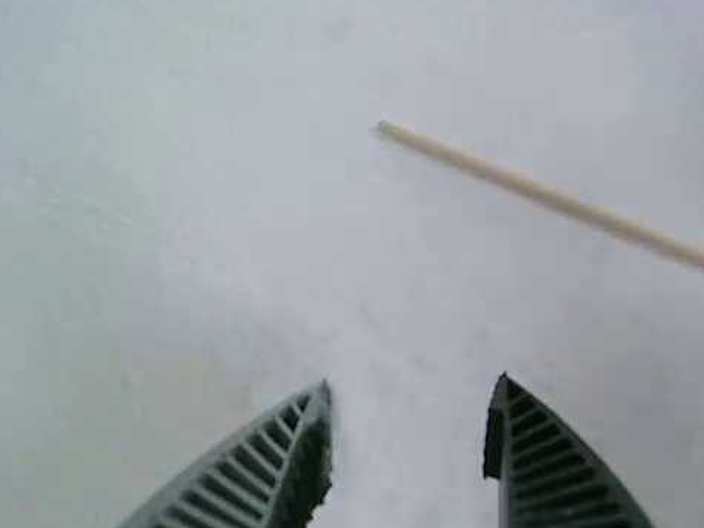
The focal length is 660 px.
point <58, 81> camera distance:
0.33 m.
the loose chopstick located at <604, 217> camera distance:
0.26 m.
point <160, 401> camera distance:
0.24 m.
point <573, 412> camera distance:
0.22 m.
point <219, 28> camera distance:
0.34 m.
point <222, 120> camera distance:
0.31 m.
